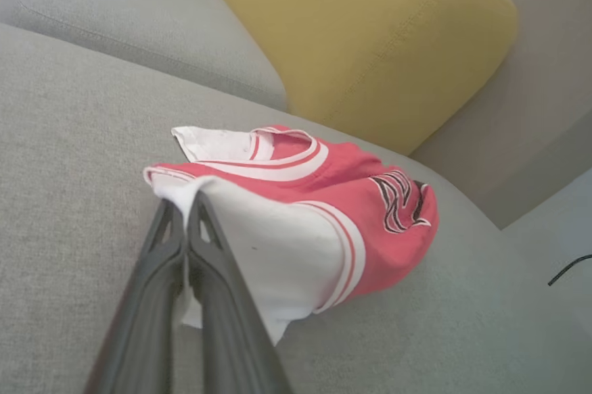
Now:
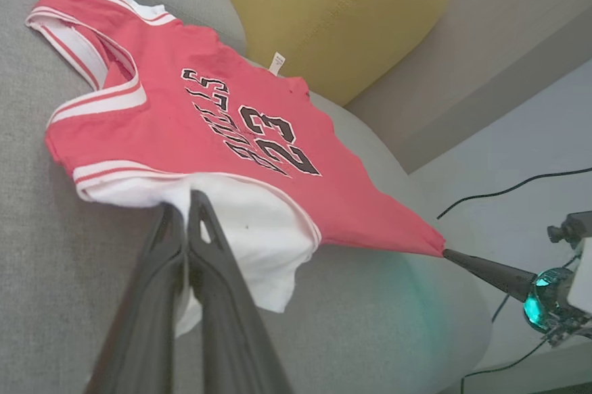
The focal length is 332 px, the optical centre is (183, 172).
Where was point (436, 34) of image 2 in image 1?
[509, 66]
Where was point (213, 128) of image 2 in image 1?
hidden
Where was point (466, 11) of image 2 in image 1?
[542, 38]
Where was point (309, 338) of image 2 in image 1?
out of view
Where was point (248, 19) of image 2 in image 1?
[287, 73]
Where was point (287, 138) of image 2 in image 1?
hidden
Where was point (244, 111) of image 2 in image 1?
hidden
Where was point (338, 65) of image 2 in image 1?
[395, 110]
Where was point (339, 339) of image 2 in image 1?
out of view
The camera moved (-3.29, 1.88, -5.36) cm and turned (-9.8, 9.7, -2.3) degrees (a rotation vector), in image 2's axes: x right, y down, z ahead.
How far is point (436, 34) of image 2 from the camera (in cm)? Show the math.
Same point in image 1: (509, 66)
Lens distortion: too large to triangulate
Depth by eye ≈ 76.0 cm
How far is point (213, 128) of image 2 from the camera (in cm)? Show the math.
Same point in image 1: hidden, so can't triangulate
Depth by eye ≈ 28.4 cm
